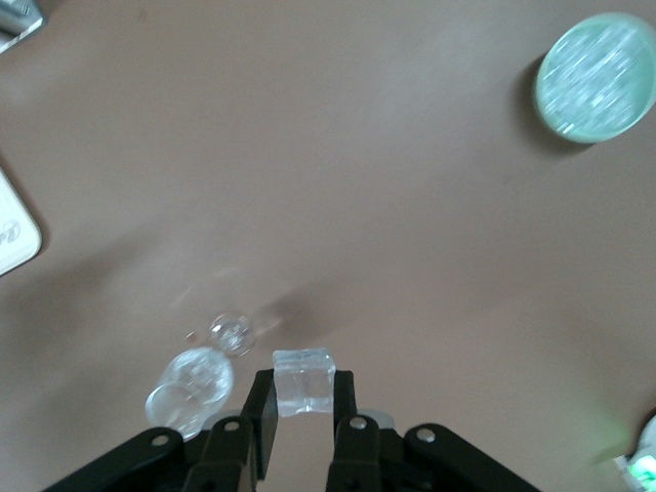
What depth does the camera see pixel (433, 379) at? 58.6 centimetres.
Distance of pixel (638, 411) from the lens? 57.6 centimetres.
the camera and pixel (345, 103) less than 130 centimetres apart? True or false? True.
Range to pixel (393, 262)? 56.0 centimetres.
How much distance separates the camera from pixel (469, 264)? 55.4 centimetres.
Between pixel (562, 282) and pixel (469, 264), what's the distance? 13.1 centimetres.
camera to pixel (338, 170) distance pls 54.2 centimetres.
Depth reading at pixel (562, 282)? 55.0 centimetres.
